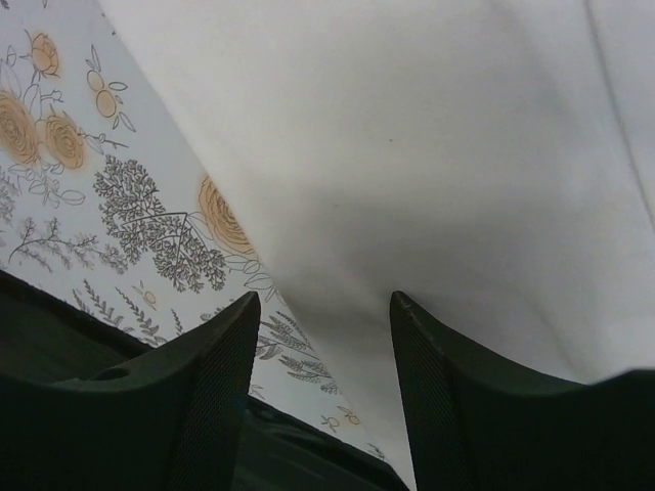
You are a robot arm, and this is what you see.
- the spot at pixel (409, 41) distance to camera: 11.4 cm
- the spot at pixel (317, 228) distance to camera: 15.3 cm
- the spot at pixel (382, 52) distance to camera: 11.8 cm
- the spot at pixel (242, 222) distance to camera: 16.8 cm
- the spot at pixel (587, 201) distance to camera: 11.2 cm
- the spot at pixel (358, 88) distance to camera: 12.5 cm
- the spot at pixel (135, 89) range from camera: 16.6 cm
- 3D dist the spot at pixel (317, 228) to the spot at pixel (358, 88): 5.2 cm
